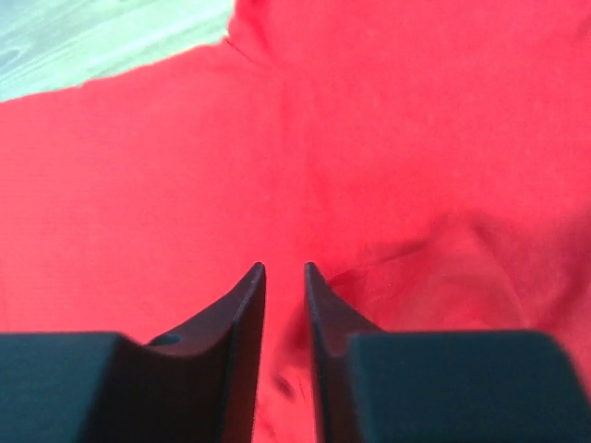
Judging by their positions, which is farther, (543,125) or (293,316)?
(293,316)

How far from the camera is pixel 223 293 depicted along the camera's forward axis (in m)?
0.25

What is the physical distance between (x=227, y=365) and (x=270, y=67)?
190mm

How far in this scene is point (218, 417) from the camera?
7.4cm

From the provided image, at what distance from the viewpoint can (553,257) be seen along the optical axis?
6.41 inches

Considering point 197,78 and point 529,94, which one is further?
point 197,78

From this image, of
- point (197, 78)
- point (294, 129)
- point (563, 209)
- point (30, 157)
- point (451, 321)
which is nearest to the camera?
point (563, 209)

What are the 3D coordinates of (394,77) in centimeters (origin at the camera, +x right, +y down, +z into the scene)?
(5.1, -7.7, 19.0)

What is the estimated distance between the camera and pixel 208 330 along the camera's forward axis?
82 mm

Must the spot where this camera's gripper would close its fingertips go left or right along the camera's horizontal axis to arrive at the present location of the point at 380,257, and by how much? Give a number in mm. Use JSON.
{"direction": "right", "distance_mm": 52}

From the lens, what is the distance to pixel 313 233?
217mm

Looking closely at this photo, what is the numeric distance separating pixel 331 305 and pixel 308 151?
0.436 feet

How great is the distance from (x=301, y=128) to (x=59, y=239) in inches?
10.41

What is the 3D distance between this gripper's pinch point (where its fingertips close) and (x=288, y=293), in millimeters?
82

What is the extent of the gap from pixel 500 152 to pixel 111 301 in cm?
30.6

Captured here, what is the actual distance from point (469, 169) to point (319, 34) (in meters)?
0.11

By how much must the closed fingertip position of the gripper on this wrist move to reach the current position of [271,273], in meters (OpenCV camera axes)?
(-0.011, 0.012, 0.083)

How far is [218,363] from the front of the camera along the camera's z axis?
2.88 inches

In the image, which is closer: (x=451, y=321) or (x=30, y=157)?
(x=451, y=321)

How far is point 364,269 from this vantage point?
20.4cm

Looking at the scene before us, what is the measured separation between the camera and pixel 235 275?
9.68 inches

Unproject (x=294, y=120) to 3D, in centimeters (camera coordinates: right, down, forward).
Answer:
(-0.2, -6.2, 21.8)

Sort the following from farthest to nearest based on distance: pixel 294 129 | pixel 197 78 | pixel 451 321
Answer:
pixel 197 78 → pixel 294 129 → pixel 451 321

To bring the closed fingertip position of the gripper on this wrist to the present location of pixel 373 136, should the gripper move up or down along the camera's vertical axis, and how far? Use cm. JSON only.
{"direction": "up", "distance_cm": 6.7}

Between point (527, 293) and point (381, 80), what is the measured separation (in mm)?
128

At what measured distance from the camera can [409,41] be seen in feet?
0.61

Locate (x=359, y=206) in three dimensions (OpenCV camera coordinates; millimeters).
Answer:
(34, -10, 203)
